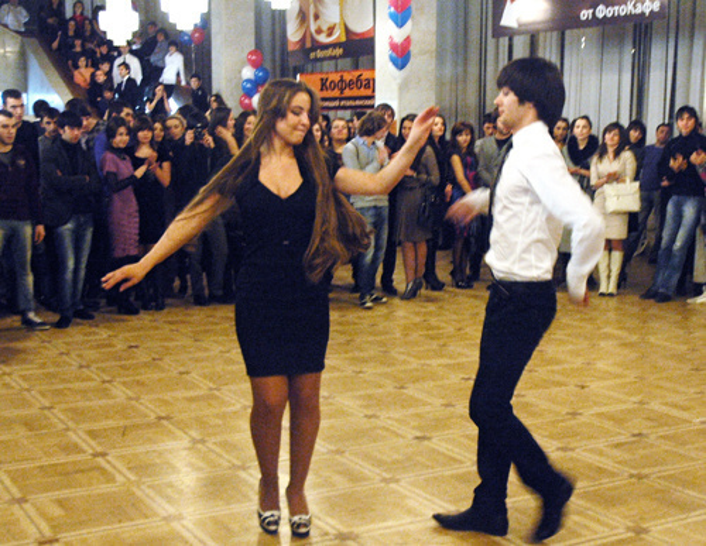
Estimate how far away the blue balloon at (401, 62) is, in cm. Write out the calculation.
Endpoints: (388, 56), (411, 56)
True size ≈ 25.9 cm
Apparent size = 411 − 388 = 23 px
Focal length ≈ 920 px
Distance from the camera = focal length × true size / apparent size = 920 × 25.9 / 23 = 1036.0 cm
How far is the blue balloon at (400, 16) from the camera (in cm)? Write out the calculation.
Endpoints: (388, 14), (411, 14)
True size ≈ 26.3 cm
Apparent size = 411 − 388 = 23 px
Distance from the camera = focal length × true size / apparent size = 920 × 26.3 / 23 = 1052.0 cm
